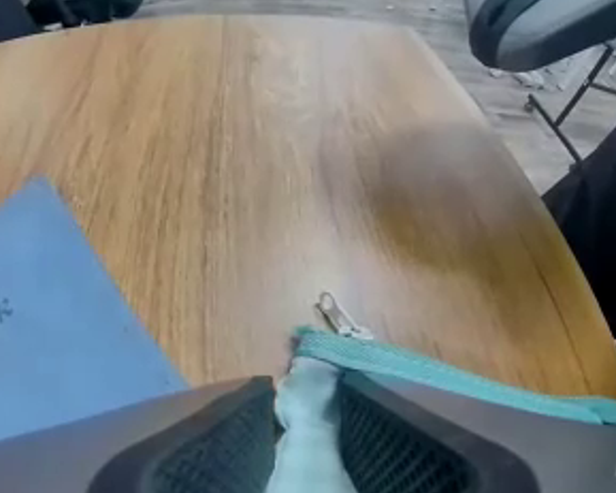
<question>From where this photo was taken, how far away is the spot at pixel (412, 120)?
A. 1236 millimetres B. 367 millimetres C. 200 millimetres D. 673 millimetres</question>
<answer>C</answer>
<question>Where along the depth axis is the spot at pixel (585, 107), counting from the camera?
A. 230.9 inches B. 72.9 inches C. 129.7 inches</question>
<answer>B</answer>
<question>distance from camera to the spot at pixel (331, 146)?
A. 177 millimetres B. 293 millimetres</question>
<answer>A</answer>
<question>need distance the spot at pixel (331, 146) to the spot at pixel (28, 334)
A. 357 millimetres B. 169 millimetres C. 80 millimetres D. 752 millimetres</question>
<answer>B</answer>
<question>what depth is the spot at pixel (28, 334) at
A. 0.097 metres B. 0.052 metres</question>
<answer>A</answer>
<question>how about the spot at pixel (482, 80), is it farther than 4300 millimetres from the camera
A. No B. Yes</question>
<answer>A</answer>
